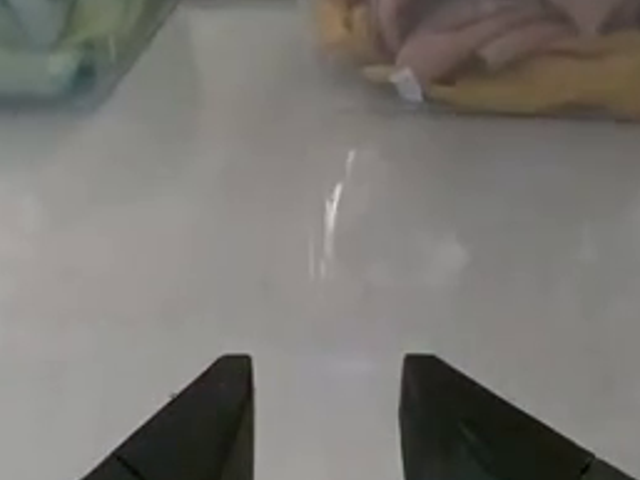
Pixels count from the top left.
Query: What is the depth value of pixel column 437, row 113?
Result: 19.4 inches
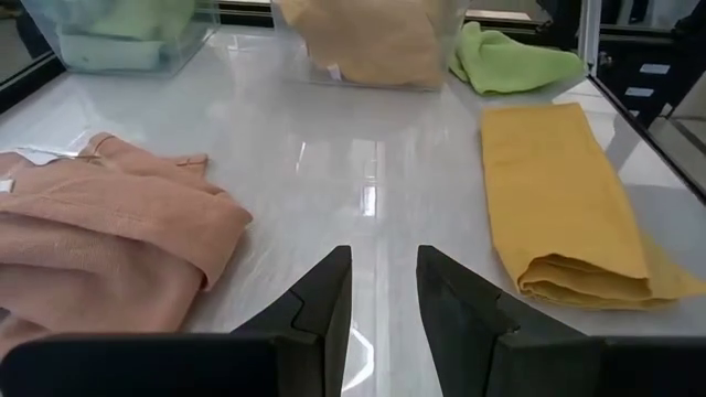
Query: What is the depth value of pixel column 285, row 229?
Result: 11.5 inches
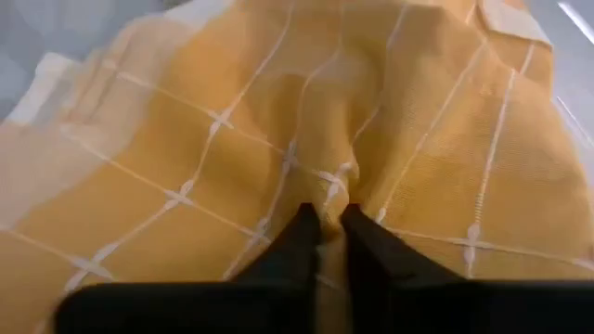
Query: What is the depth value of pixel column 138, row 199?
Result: 4.5 inches
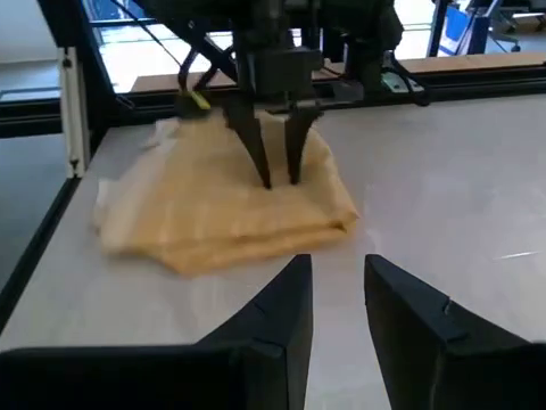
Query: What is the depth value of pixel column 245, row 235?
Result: 13.2 inches
